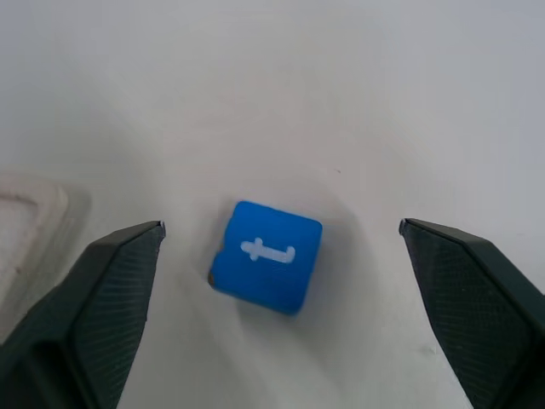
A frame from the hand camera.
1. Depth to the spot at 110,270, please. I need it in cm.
6.7 cm
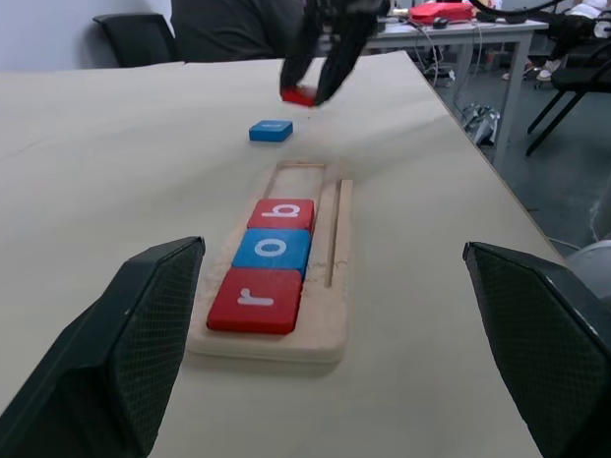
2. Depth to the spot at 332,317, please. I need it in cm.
13.7 cm
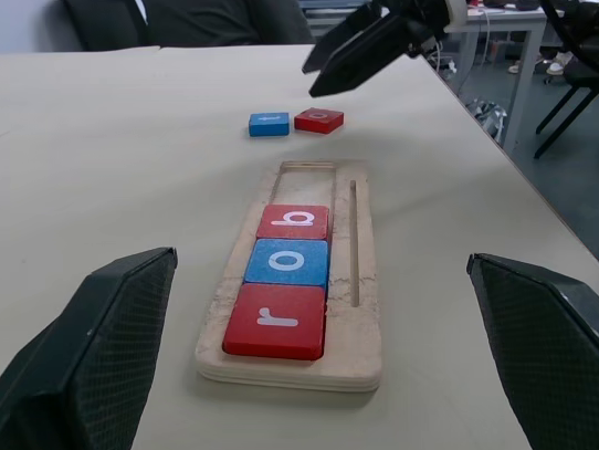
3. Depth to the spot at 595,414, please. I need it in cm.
6.1 cm
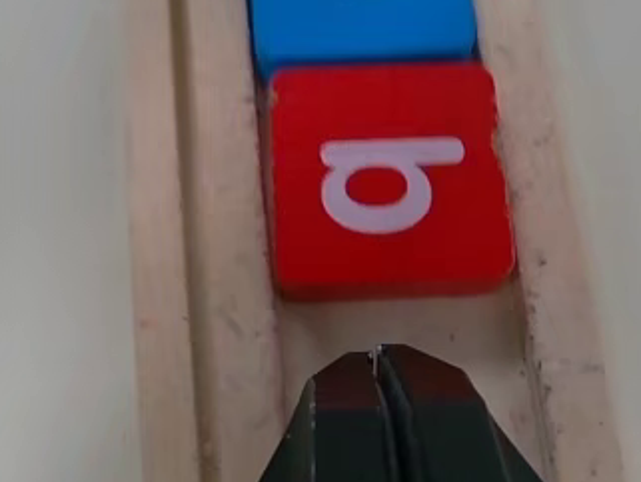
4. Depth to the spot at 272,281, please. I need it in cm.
10.8 cm
